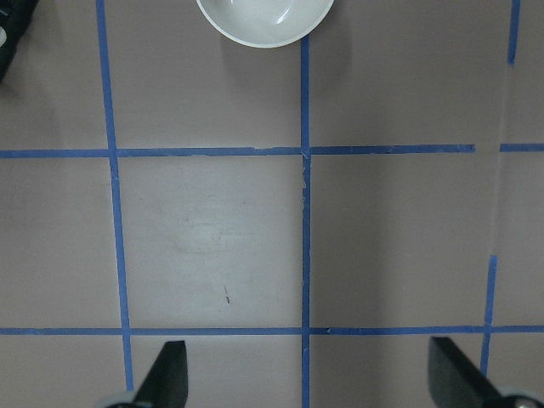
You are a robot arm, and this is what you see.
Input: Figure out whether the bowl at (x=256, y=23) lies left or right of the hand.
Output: left
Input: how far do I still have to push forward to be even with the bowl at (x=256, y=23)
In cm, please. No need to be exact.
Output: approximately 33 cm
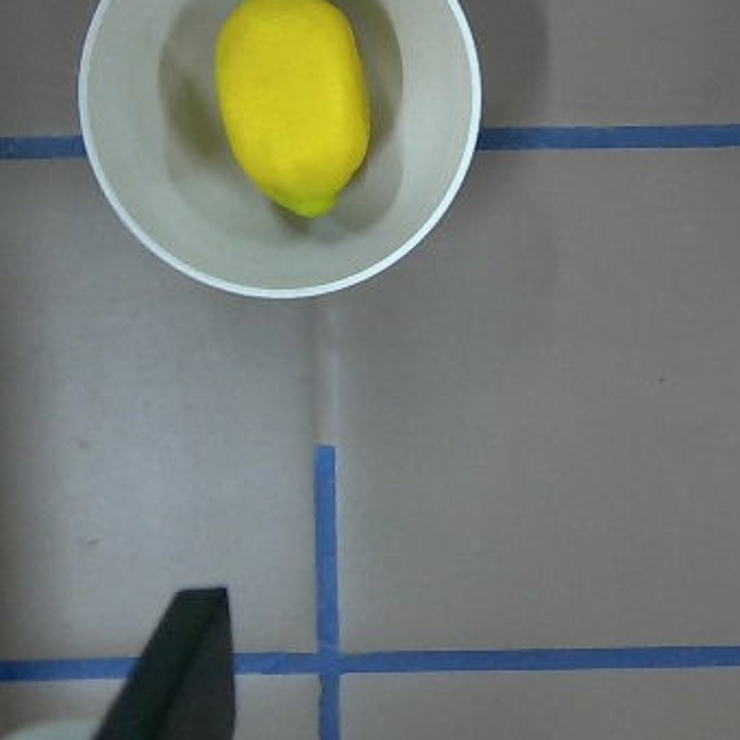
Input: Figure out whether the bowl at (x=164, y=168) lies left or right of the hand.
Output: left
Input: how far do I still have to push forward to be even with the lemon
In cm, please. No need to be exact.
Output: approximately 24 cm
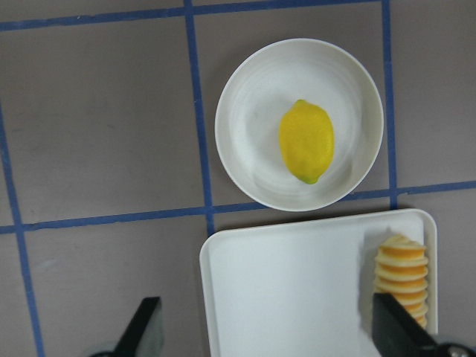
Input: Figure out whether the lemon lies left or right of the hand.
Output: right
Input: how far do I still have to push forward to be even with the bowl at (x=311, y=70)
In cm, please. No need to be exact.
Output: approximately 27 cm
